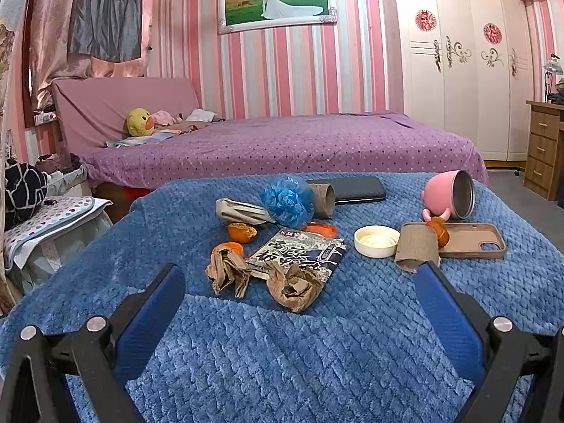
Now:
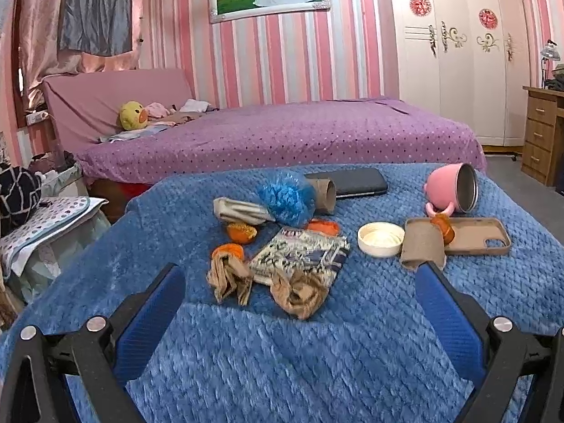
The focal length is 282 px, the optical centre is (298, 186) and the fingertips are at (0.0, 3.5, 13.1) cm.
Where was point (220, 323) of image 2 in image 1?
[216, 314]
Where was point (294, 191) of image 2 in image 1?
[294, 194]
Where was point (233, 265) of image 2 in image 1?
[232, 258]
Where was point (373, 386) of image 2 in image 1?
[363, 377]
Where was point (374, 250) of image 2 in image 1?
[370, 251]
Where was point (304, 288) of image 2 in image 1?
[300, 282]
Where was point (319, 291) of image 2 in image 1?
[314, 284]
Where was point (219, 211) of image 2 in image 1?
[221, 211]
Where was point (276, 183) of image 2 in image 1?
[276, 185]
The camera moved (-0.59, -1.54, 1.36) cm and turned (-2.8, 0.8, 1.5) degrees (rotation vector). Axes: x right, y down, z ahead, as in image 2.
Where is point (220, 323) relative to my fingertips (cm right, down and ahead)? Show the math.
Match in image 1: (216, 314)
Lens distortion: too large to triangulate
Depth ~ 22.8 cm
Right of the camera ~ -7.1 cm
Down from the camera ~ 12.5 cm
Offset = (right, down, depth) - fingertips = (-7.1, 12.5, 22.8) - (0.0, 3.5, 13.1) = (-7.1, 9.0, 9.7) cm
Is that point where the fingertips would close? no
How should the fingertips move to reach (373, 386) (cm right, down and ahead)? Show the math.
Match in image 1: (363, 377)
Lens distortion: too large to triangulate
Depth ~ 16.4 cm
Right of the camera ~ 5.5 cm
Down from the camera ~ 14.7 cm
Offset = (right, down, depth) - fingertips = (5.5, 14.7, 16.4) - (0.0, 3.5, 13.1) = (5.5, 11.2, 3.3) cm
Is that point where the fingertips would close? no
